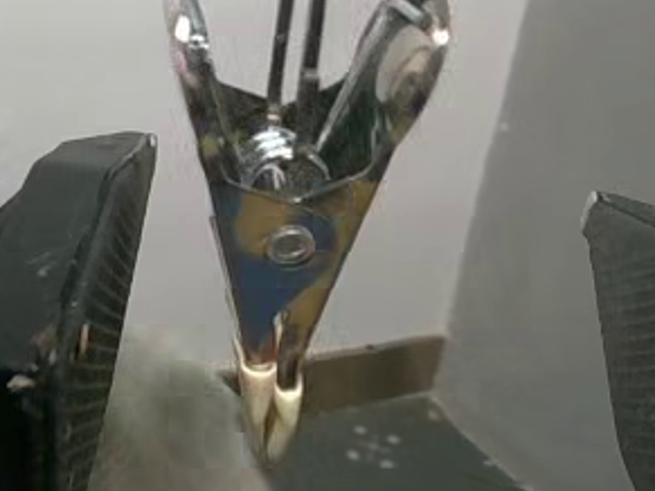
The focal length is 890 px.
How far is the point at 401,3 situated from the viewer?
90 mm

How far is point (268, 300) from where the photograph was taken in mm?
88

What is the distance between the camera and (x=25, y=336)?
0.218 ft

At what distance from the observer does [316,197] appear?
8.6cm

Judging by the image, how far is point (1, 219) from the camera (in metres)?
0.078

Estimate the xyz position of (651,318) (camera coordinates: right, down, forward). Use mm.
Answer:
(33, 7, 91)

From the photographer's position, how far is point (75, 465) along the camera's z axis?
0.247 ft

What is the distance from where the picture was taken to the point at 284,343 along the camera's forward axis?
0.304 feet

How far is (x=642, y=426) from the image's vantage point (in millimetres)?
92

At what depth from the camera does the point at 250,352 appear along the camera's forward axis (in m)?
0.093
